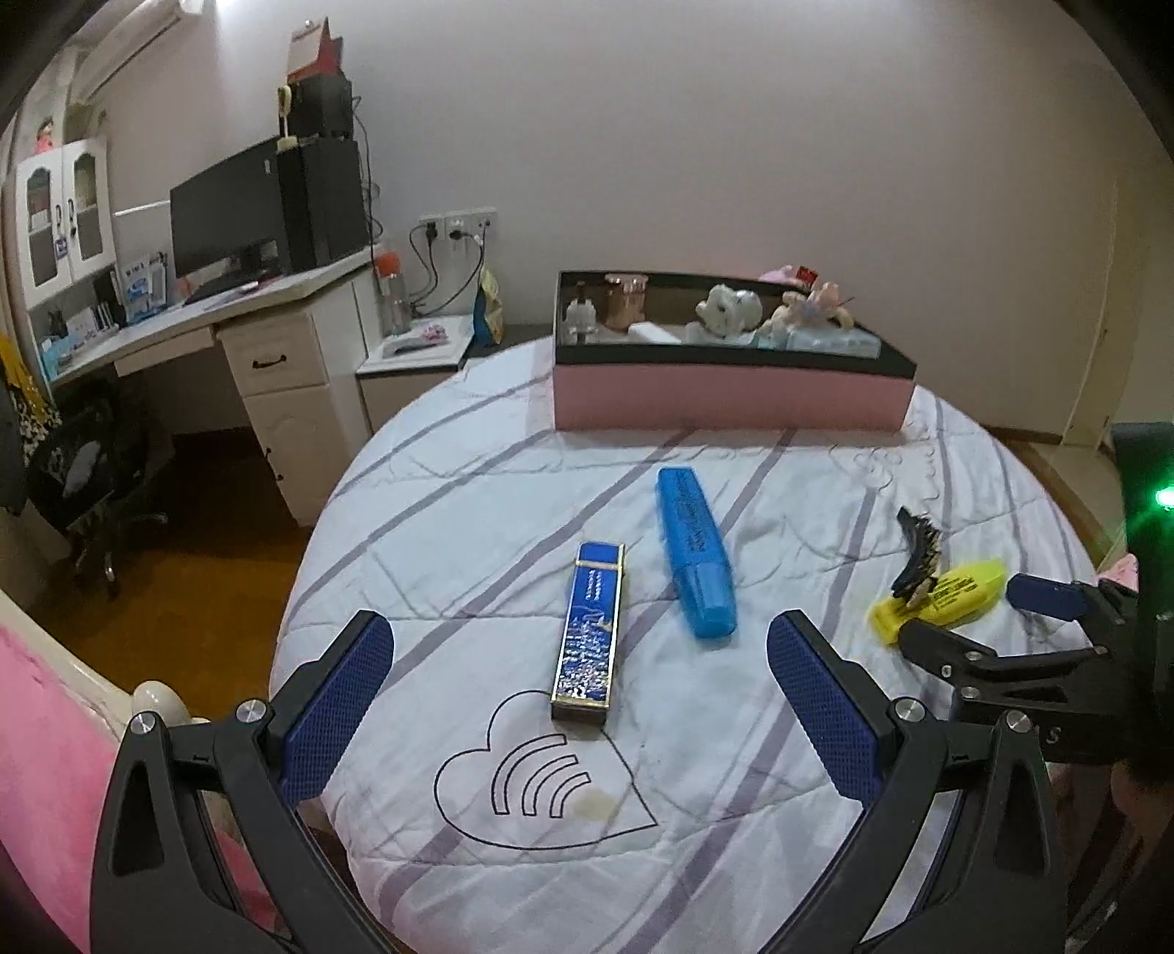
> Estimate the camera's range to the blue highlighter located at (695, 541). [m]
That's 0.190 m.
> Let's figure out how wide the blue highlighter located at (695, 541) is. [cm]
About 2.6 cm, judging by the image.
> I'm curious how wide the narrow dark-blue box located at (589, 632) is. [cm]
1.9 cm, roughly.
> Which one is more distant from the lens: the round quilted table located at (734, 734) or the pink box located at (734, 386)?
The pink box is the more distant one.
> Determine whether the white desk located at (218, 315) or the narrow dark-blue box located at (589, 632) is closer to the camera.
The narrow dark-blue box is the nearer one.
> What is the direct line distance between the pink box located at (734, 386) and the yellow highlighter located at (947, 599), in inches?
Best guess: 7.2 in.
